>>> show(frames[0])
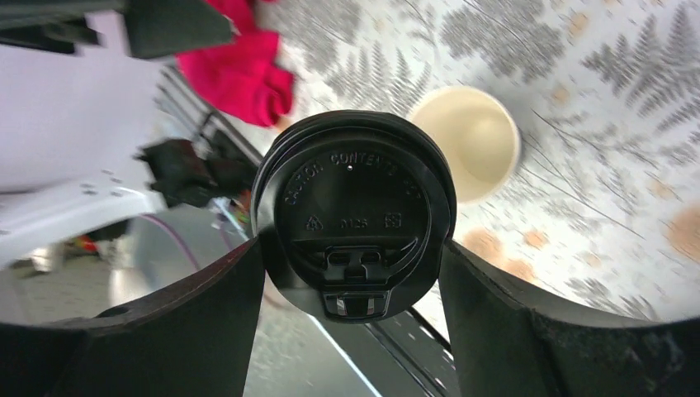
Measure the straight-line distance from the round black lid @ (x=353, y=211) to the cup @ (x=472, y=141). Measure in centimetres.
Approximately 26.2 centimetres.
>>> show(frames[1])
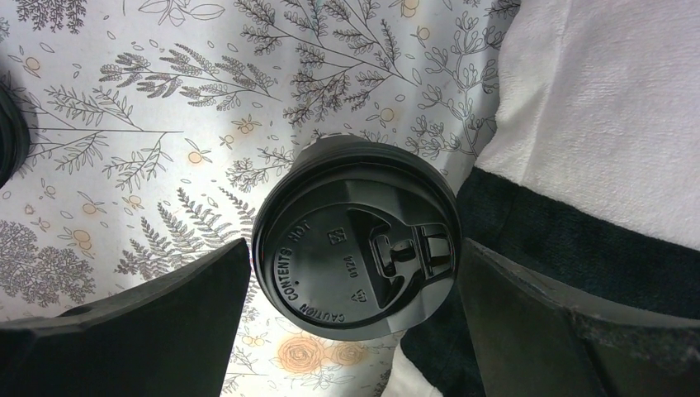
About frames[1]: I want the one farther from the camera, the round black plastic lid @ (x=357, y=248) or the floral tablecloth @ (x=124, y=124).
The floral tablecloth.
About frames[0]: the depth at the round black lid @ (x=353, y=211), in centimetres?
Approximately 13.7 centimetres.
